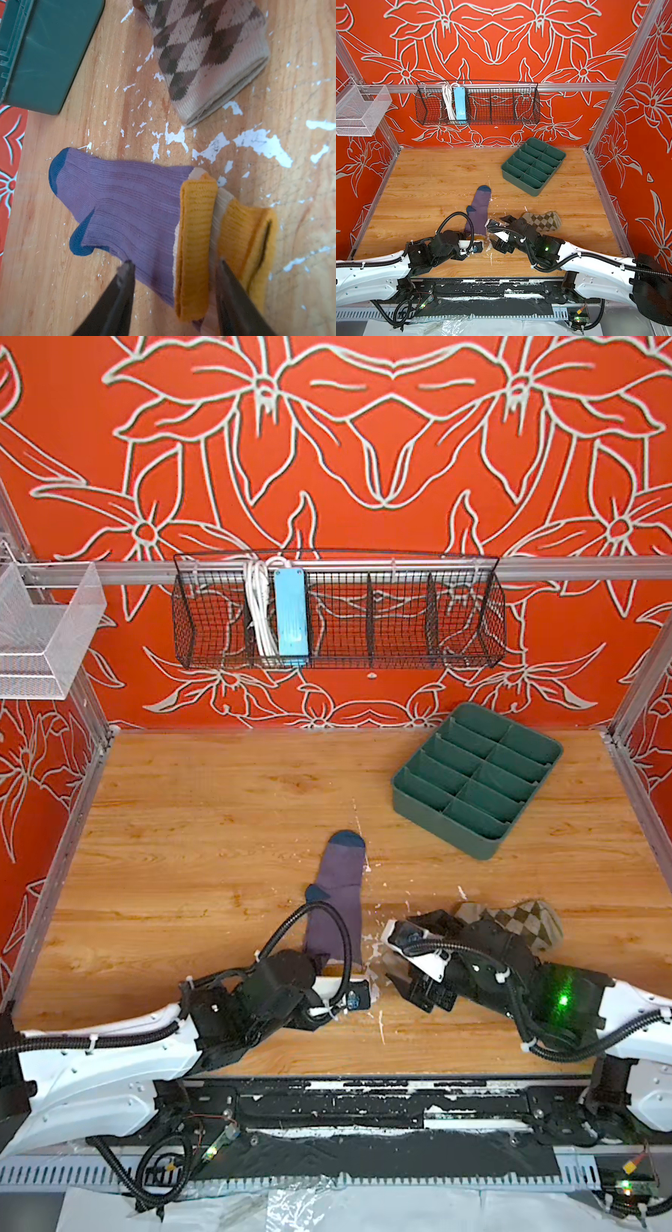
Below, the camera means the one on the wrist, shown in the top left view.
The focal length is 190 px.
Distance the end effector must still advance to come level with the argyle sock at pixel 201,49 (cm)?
Estimated 11.4 cm.
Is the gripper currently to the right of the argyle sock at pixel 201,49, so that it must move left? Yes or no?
no
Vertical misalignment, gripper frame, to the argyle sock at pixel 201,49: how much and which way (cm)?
Around 9.6 cm up, I think.
